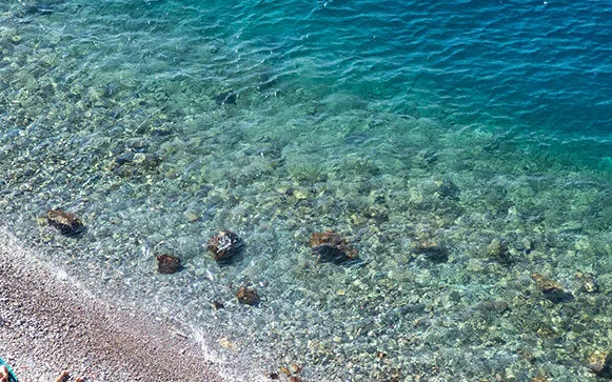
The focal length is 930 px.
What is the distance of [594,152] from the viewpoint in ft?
103

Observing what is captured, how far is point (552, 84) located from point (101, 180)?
16.4 meters

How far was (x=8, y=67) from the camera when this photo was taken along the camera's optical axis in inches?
1269

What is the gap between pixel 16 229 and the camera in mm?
26335

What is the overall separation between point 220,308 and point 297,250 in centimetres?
306

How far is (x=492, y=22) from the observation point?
119 ft

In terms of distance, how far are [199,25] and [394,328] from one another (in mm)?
16565

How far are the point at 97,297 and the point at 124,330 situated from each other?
4.79 ft

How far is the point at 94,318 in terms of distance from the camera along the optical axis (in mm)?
24113

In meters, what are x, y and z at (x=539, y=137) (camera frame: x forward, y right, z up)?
(31.92, 7.87, 1.80)

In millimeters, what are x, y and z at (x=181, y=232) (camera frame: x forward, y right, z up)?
(27033, -3665, -1212)

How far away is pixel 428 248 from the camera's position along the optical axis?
27.1m

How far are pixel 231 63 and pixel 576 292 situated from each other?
15.1 metres

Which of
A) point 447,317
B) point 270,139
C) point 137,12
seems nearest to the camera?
point 447,317

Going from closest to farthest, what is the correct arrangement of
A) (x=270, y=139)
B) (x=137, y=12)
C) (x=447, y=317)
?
(x=447, y=317) < (x=270, y=139) < (x=137, y=12)

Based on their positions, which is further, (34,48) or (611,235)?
(34,48)

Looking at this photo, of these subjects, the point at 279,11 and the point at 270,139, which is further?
the point at 279,11

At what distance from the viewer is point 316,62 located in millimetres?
34725

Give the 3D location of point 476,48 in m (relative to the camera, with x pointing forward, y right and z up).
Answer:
(35.29, 6.34, 5.31)

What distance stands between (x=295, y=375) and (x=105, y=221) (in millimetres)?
7714

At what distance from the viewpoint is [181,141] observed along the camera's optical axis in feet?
99.1

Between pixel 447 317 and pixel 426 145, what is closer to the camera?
pixel 447 317

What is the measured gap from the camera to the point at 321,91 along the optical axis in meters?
33.4
